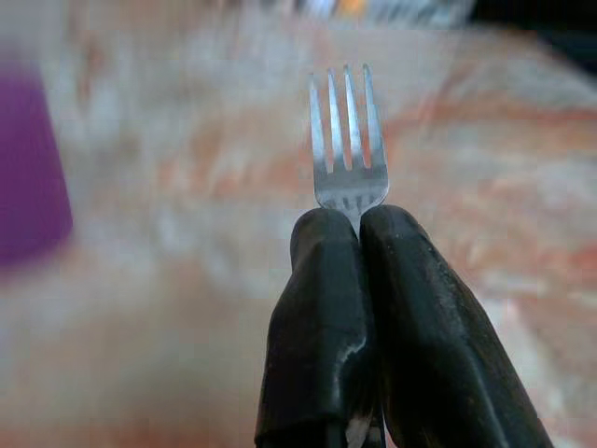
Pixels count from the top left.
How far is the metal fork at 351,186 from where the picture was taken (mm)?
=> 114
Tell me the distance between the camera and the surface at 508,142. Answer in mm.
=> 320
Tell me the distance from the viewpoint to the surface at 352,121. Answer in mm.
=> 131
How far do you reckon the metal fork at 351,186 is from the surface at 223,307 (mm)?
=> 88
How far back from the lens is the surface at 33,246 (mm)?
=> 178
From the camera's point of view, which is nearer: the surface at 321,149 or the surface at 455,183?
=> surface at 321,149
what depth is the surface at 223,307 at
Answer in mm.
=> 167
